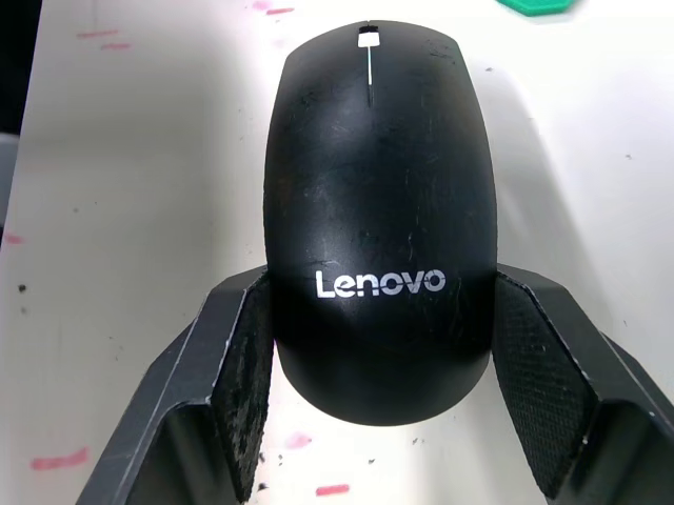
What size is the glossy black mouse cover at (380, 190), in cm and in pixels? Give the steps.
Real size ≈ 9.7 cm
Opposite edges: (380, 21), (380, 424)
Apparent size = 424 - 21 = 403 px
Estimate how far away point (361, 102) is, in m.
0.09
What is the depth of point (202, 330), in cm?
6.4
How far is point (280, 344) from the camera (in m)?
0.09
